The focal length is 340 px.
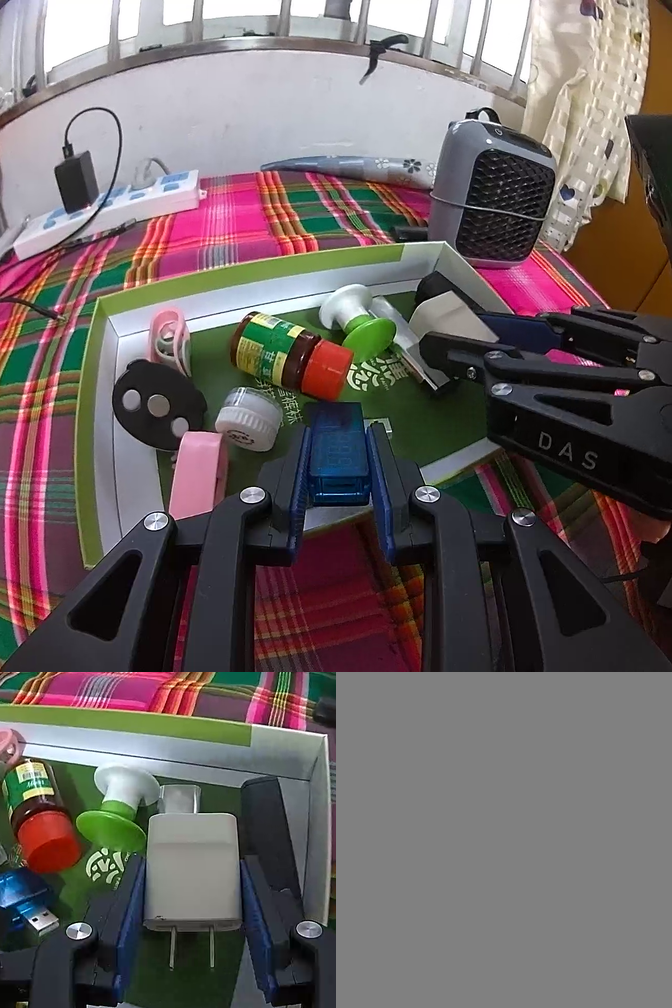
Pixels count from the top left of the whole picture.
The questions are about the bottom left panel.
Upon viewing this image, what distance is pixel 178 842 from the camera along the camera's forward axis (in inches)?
4.64

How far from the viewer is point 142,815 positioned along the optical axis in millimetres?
174

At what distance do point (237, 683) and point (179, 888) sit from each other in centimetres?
18.3

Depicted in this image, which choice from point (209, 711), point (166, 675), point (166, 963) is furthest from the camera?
point (166, 675)

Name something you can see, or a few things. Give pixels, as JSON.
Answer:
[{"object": "tray", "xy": [316, 808]}]

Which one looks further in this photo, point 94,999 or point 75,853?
point 75,853

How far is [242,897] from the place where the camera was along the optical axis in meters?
0.109

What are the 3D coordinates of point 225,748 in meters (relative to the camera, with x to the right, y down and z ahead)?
(0.030, -0.047, 0.170)

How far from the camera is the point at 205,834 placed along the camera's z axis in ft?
0.388

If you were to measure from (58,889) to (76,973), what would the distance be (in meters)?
0.091

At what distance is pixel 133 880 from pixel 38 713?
0.453ft

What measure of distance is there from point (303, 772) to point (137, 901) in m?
0.117

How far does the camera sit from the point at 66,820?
0.506ft

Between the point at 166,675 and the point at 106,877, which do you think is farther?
the point at 166,675

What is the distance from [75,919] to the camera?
0.152 m

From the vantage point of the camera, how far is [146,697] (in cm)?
22.2

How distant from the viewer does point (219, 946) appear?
139 mm

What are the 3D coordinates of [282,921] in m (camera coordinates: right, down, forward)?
(0.030, 0.023, 0.085)
